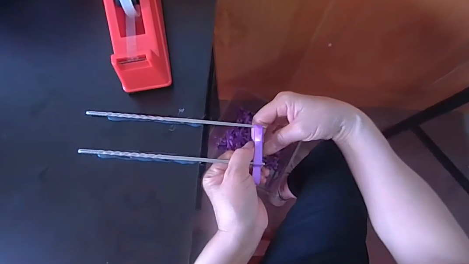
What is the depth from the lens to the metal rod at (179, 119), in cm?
34.7
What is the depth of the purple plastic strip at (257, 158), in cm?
33.2
